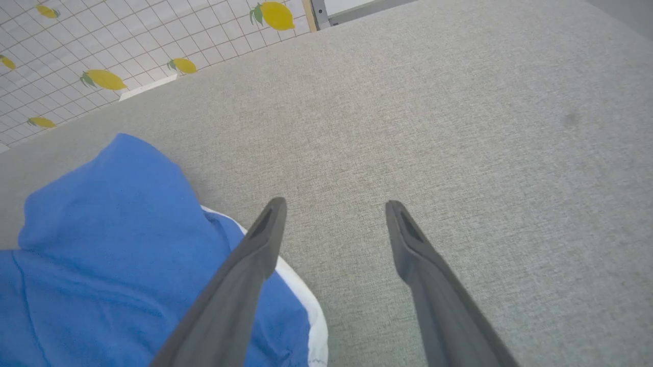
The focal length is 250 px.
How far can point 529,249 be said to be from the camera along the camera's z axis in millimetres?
145

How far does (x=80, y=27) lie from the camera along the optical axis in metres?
0.645

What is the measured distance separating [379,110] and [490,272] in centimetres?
14.4

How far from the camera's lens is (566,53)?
221mm

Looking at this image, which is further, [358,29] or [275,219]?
[358,29]

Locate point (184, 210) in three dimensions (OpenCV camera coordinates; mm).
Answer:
(-98, 19, 170)

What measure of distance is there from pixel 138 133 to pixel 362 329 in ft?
1.008

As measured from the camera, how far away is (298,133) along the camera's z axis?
22.3 centimetres

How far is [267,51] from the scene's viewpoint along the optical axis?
33.0 centimetres

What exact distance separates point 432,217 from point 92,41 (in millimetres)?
996

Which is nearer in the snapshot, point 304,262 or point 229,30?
point 304,262

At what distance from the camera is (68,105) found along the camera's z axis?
0.822 m

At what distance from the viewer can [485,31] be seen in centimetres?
25.4

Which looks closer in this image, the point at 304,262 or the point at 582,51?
the point at 304,262

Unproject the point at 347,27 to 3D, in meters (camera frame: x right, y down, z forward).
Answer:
(0.025, -0.193, 0.310)

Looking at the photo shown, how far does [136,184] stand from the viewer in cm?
17.3
